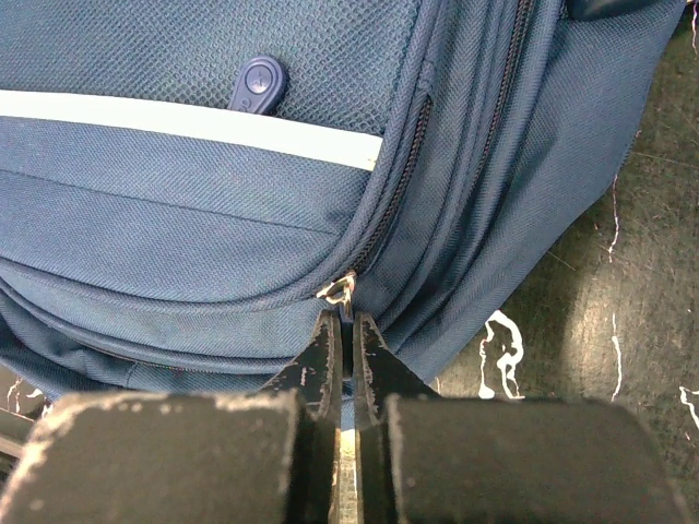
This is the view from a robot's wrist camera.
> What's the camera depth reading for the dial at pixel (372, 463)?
Not in frame.
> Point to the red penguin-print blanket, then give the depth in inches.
Not visible.
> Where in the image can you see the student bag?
(163, 218)
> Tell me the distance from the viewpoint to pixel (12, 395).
14.0 inches.
